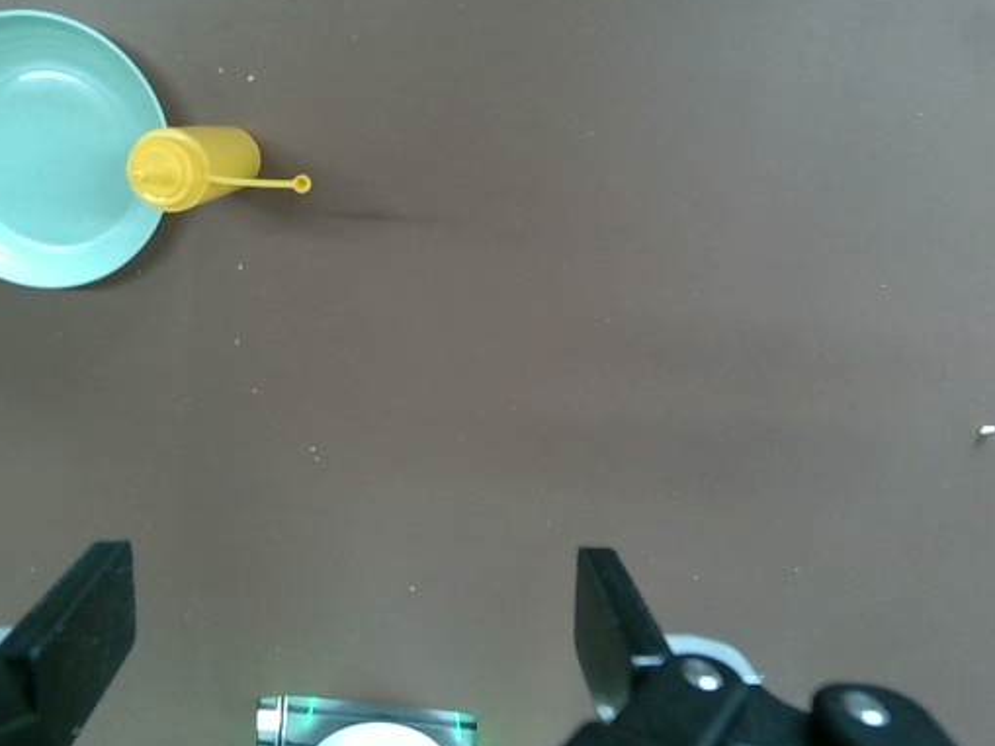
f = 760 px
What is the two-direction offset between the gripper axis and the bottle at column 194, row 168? Left: 10.9 centimeters / up: 9.6 centimeters.
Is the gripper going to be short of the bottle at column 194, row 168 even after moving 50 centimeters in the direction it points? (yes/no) No.
